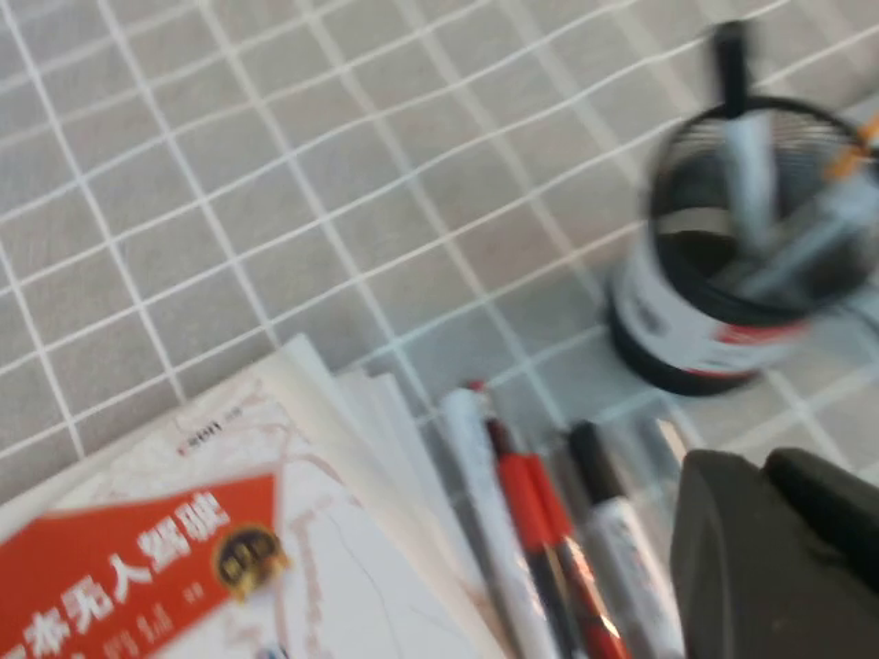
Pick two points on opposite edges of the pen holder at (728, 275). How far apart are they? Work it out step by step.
Actual span ≈ 7.0 cm
Edge pixels: (647, 215), (853, 289)
Apparent span = √((853 - 647)² + (289 - 215)²) = 219 px
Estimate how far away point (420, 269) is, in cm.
40.2
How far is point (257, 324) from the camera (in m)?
0.394
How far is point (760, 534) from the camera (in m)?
0.075
